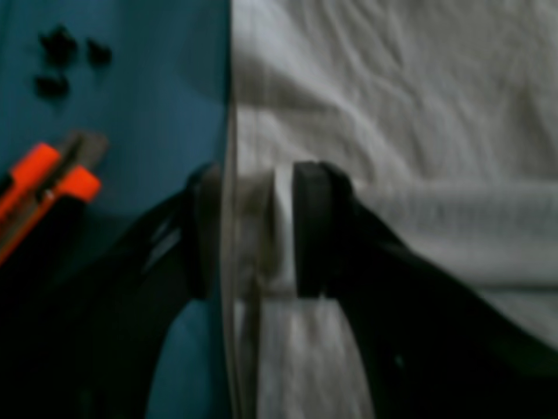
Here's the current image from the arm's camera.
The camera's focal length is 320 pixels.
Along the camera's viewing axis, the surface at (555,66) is 0.174 m out.
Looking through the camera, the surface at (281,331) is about 0.133 m away.
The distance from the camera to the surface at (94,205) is 0.145 m.
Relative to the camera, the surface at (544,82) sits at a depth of 0.171 m.
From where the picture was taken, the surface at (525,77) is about 0.171 m away.
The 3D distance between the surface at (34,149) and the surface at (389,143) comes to 0.175 m.
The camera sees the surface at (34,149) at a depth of 0.149 m.
